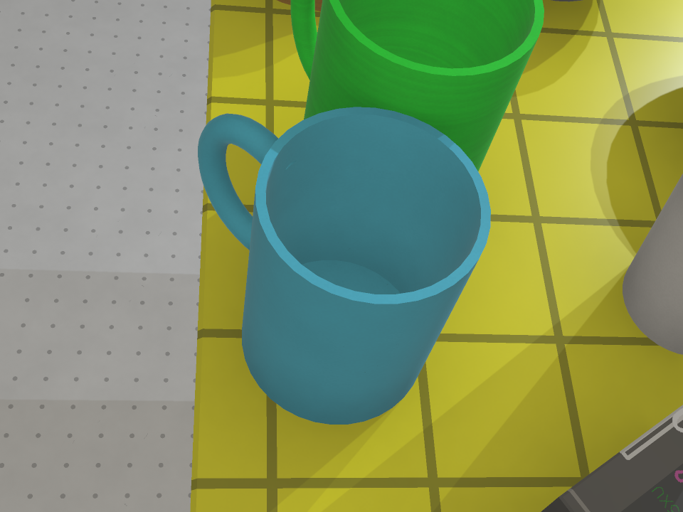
Question: Can you tell how far the mug at <354, 234> is from the camera, in cm?
Answer: 33.7 cm

Question: Can you tell how far point <298, 409> is from the camera, in cm?
Answer: 31.7 cm

Question: Can you tell how far point <327, 383> is from the camera, in cm?
Answer: 29.3 cm

Question: Can you tell how far point <453, 45> is from the camera, in cm?
Answer: 34.1 cm

Question: Can you tell how far point <223, 34> is from the camera, in cm?
Answer: 41.5 cm

Question: Can you tell how far point <131, 166> is from the camera, in cm?
Answer: 129.1 cm

Question: distance point <453, 45> and the mug at <354, 234>
Use cm.
Answer: 8.2 cm

Question: how far away is point <126, 275> from the camera in this shot
Use cm.
Answer: 119.8 cm

